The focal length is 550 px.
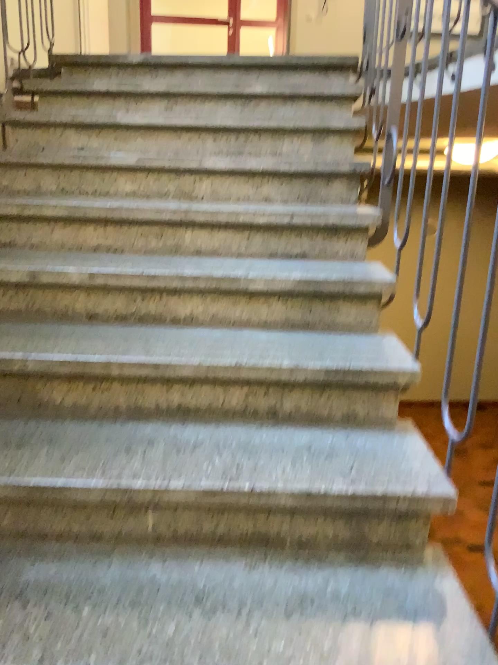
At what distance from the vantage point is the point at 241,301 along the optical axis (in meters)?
1.67

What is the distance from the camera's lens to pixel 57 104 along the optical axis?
263 cm

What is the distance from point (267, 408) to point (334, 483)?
32cm

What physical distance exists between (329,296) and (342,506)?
0.70 metres

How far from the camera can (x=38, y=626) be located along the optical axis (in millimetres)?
1007

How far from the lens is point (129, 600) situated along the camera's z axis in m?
1.06

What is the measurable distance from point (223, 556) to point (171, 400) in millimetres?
409

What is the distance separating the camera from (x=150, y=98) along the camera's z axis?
267 centimetres

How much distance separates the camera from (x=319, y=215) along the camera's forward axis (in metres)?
2.02

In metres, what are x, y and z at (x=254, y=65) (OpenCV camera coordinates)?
(0.03, -1.24, 2.64)

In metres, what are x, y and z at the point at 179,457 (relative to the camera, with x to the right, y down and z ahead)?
(-0.16, 0.30, 1.27)

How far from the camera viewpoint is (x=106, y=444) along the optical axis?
1.33 m

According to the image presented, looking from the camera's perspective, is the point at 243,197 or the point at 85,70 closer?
the point at 243,197

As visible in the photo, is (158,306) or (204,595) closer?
(204,595)

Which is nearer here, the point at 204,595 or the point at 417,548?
the point at 204,595

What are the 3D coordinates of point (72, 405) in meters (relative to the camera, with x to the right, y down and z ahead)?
(-0.46, 0.21, 1.43)

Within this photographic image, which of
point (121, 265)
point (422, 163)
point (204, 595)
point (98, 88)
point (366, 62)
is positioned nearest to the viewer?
point (204, 595)

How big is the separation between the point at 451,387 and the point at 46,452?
0.93m

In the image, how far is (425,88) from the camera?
1489mm

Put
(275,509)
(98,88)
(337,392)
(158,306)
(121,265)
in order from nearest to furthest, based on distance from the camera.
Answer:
1. (275,509)
2. (337,392)
3. (158,306)
4. (121,265)
5. (98,88)

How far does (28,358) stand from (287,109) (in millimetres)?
1703

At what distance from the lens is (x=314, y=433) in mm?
1398

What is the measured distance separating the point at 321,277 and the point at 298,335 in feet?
0.71
